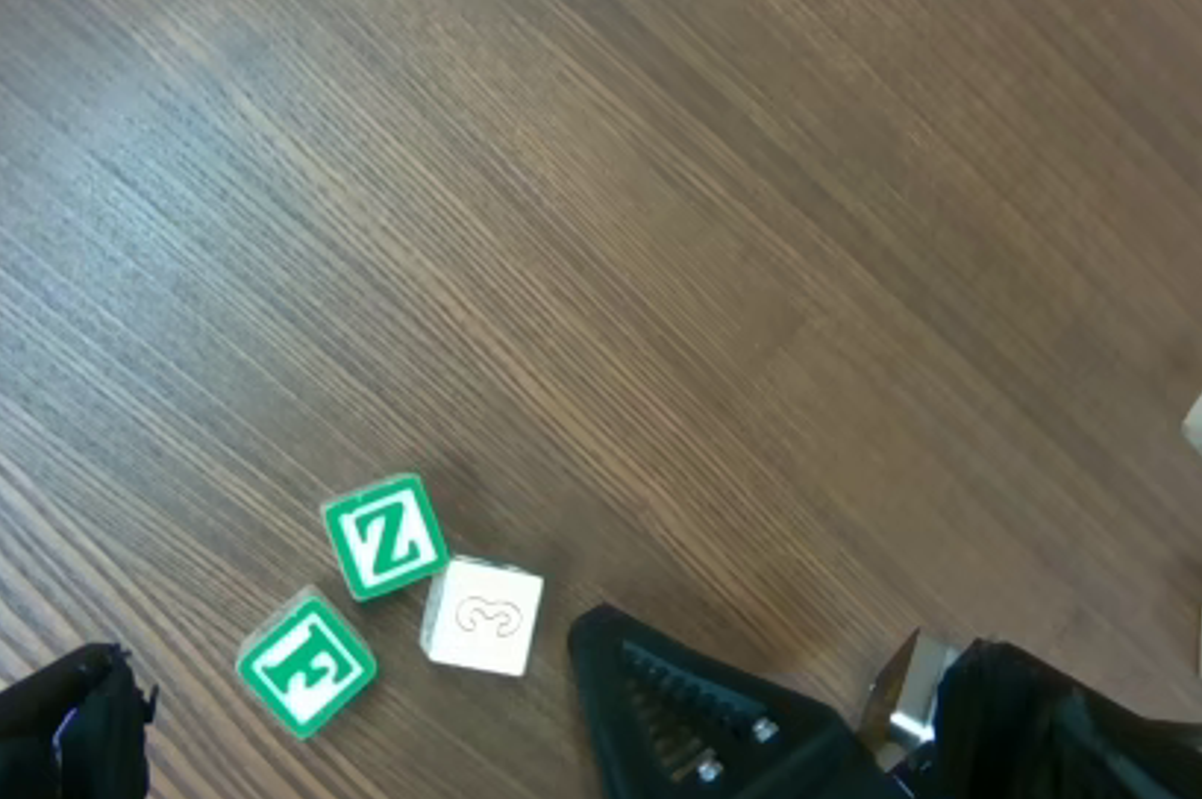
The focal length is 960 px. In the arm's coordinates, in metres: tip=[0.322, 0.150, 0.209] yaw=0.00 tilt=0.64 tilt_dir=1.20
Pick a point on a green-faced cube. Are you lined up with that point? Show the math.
Green-faced cube: at (383, 521)
Spot straight below the gripper: (384, 556)
Offset right in the image ≈ -0.001 m
Offset up in the image ≈ 0.010 m
Image right, in the arm's axes = (cos(yaw), sin(yaw)) = (cos(0.00), sin(0.00)) = (1.000, 0.000)
Image up, in the arm's axes = (-sin(yaw), cos(yaw)) = (0.000, 1.000)
Move = offset right * image right + offset up * image up = -0.001 * (1.000, 0.000) + 0.010 * (0.000, 1.000) = (-0.001, 0.010) m
Target = tip + move = (0.322, 0.150) + (-0.001, 0.010) = (0.321, 0.160) m
Distance to move = sqrt((-0.001)^2 + 0.010^2) = 0.010 m
Lined up (within 0.02 m)? 0.010 < 0.02, so yes
